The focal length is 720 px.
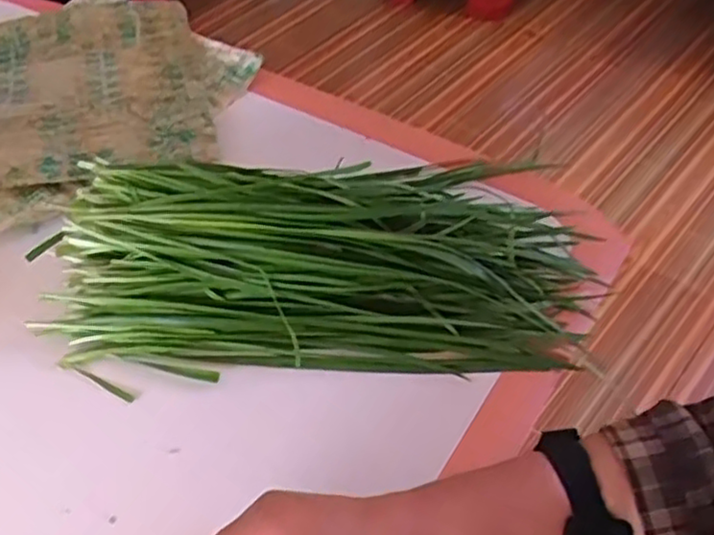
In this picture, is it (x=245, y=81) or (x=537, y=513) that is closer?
(x=537, y=513)

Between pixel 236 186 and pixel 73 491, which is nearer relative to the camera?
pixel 73 491

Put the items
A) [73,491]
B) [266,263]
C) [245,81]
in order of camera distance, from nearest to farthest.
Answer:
[73,491] → [266,263] → [245,81]

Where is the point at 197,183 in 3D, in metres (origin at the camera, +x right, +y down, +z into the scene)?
(-0.110, -0.058, 0.491)

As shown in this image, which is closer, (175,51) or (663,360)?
(175,51)

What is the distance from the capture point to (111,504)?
1.393 feet

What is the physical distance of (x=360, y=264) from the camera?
1.573 ft

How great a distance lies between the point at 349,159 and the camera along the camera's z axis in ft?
1.998

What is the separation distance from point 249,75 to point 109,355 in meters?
0.306

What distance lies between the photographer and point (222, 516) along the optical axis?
1.372 ft

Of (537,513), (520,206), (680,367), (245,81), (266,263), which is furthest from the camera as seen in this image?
(680,367)

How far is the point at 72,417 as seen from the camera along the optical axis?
18.09 inches

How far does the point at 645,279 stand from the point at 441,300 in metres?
1.074

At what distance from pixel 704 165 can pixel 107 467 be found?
187.7cm

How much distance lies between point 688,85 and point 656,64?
150 millimetres

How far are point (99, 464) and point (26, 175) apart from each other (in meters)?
0.258

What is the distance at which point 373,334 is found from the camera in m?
0.483

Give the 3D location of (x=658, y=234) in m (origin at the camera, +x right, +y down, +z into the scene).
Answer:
(0.643, -0.071, 1.560)

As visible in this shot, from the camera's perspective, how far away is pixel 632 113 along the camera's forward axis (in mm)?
2297

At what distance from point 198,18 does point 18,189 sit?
78.02 inches

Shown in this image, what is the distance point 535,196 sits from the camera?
59.9cm

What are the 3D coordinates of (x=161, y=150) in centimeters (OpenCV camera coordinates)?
(-16.4, -9.9, 60.1)

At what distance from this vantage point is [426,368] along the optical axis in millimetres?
478
